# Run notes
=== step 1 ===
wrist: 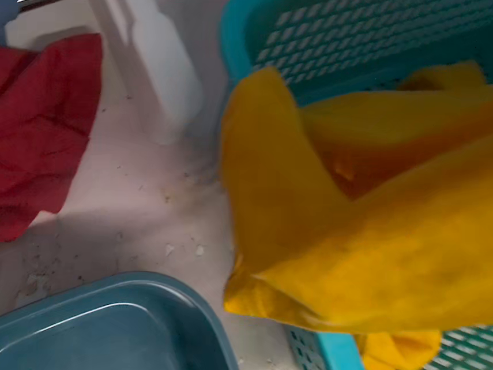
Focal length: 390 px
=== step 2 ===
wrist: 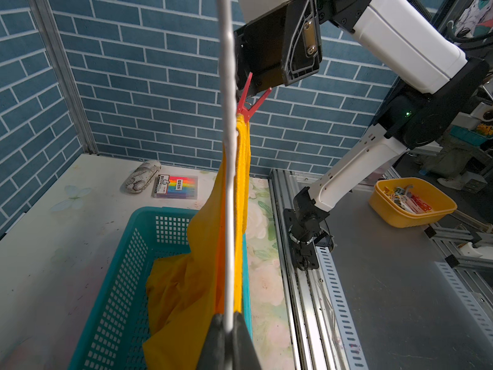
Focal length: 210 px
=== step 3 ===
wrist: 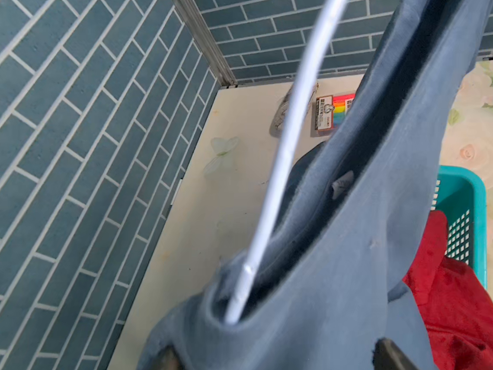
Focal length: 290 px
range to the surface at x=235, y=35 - 734 millimetres
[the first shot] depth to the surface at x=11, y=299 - 214 millimetres
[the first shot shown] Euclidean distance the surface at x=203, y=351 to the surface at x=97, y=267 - 83 millimetres
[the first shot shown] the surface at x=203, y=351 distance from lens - 229 millimetres
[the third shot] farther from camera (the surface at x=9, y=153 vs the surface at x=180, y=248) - the surface at x=180, y=248
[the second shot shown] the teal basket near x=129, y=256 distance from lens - 397 millimetres
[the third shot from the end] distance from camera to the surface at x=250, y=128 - 185 millimetres
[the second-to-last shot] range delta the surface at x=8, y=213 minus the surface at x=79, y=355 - 216 millimetres
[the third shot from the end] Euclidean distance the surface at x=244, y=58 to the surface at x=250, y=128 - 38 millimetres
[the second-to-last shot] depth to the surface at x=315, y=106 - 720 millimetres
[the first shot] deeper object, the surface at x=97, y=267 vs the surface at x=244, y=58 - the surface at x=97, y=267
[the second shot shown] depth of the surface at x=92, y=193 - 587 millimetres
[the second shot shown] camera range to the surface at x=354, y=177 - 472 millimetres
